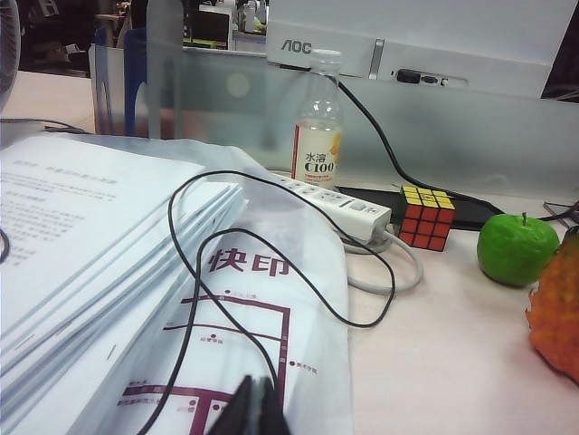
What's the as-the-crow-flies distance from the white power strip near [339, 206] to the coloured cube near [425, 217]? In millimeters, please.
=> About 103 mm.
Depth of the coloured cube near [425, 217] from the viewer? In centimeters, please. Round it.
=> It's about 49 cm away.
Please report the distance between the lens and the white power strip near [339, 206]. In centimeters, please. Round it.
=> I'd say 49 cm.
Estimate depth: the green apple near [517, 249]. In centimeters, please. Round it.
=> 43 cm or so.
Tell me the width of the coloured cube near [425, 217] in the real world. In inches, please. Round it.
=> Close to 2 in.
